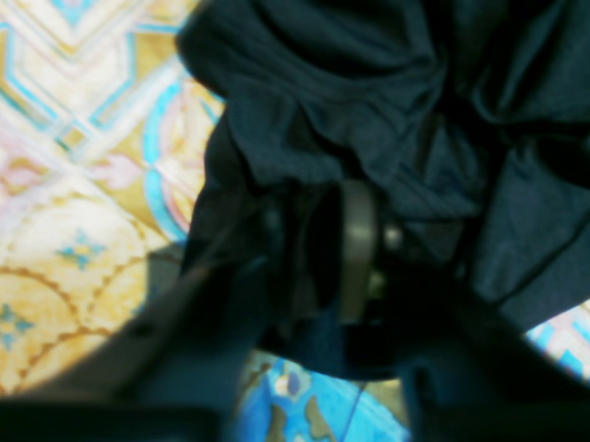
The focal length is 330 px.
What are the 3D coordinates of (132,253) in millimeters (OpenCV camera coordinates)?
(-47, 9, 103)

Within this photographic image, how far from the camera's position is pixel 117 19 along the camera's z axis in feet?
0.340

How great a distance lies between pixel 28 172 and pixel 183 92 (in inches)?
1.86

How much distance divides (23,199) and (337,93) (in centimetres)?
9.6

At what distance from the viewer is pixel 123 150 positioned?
103mm

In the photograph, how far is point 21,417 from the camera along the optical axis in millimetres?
43

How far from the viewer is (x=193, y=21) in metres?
0.104

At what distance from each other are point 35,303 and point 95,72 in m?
0.067

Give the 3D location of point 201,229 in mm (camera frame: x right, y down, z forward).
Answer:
(-27, 3, 104)

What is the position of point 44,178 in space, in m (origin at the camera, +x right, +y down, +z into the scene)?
(-0.069, -0.012, 0.100)

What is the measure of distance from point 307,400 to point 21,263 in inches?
3.70

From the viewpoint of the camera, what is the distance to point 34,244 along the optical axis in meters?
0.099

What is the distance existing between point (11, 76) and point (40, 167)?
0.086 feet

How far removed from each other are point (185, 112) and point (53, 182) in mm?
41

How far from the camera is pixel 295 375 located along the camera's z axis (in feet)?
0.366

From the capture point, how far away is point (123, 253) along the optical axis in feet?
0.336

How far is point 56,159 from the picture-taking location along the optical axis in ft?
0.328

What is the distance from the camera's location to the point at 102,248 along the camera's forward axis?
0.333 ft
